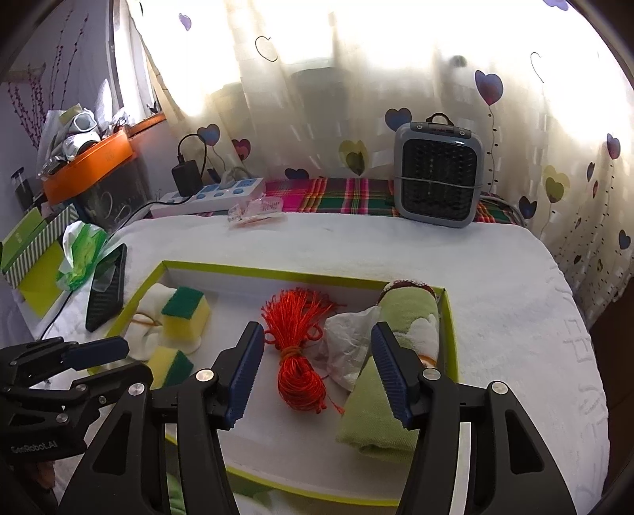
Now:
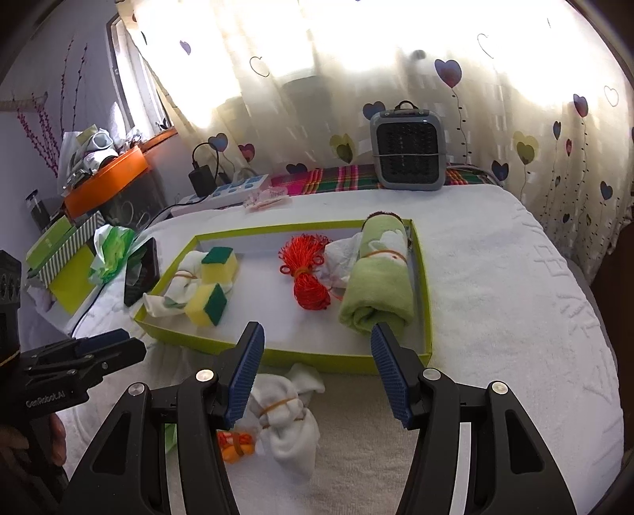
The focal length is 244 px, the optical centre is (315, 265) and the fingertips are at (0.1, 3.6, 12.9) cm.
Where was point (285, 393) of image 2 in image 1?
out of view
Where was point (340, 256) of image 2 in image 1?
[346, 343]
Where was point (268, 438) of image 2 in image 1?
out of view
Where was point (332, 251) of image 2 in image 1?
[335, 330]
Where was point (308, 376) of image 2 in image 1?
[289, 508]
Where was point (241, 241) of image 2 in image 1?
[217, 279]
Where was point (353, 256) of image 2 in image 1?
[364, 344]
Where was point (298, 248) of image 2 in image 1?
[289, 312]
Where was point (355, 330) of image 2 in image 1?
[355, 450]
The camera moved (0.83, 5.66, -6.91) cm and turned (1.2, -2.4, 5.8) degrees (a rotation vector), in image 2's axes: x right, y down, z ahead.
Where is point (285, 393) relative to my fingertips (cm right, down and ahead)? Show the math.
In image 1: out of view, so can't triangulate
Estimated depth ≈ 13.3 cm
Right of the camera ≈ -1.8 cm
Down from the camera ≈ 7.8 cm
From the fingertips = (right, down, depth) - fingertips = (-1.8, 7.8, 13.3) - (0.1, 3.6, 12.9) = (-1.9, 4.2, 0.4) cm
Would the fingertips close on that exact spot? no
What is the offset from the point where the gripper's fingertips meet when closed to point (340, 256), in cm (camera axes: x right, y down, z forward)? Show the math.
In image 1: (346, 343)
Lens distortion: small
Without the rotation = (346, 343) rotated by (-1.2, 2.4, -5.8) degrees = (365, 345)
Shift in y = 345 - 256 = 89 px
Pixels from centre = 345 - 265 = 80 px
Depth = (focal length * move down - pixels from centre * move ahead) / shift = (244 * 5.66 - 80 * (-6.91)) / 89 = (1381.04 - (-552.8)) / 89 = 1933.84 / 89 = 21.7 cm
Right of the camera = (x - centre x) * depth / focal length = (340 - 315) * 21.7 / 244 = 2.2 cm
Down from the camera = (y - centre y) * depth / focal length = (256 - 265) * 21.7 / 244 = -0.8 cm
From the fingertips = (right, down, depth) - fingertips = (2.2, -0.8, 21.7) - (0.1, 3.6, 12.9) = (2.1, -4.4, 8.8) cm
Would the fingertips close on that exact spot? no
